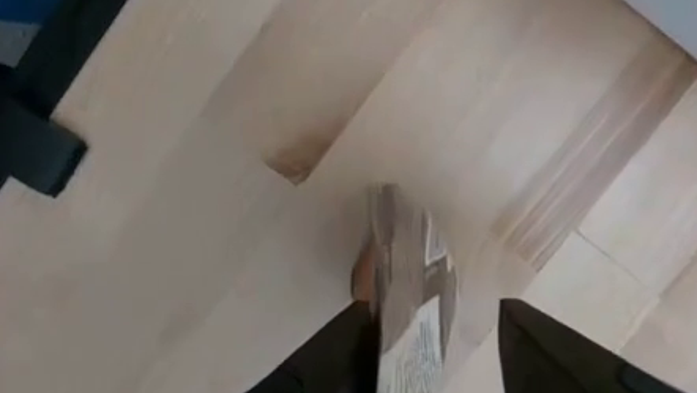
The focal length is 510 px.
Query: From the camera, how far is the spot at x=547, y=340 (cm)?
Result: 7.9cm
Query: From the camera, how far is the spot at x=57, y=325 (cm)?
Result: 20.6cm
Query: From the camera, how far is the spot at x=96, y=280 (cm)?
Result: 20.3cm
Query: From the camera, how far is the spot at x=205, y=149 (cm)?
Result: 19.7cm
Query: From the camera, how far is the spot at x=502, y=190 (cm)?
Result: 19.0cm
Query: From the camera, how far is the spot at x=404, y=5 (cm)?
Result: 18.9cm
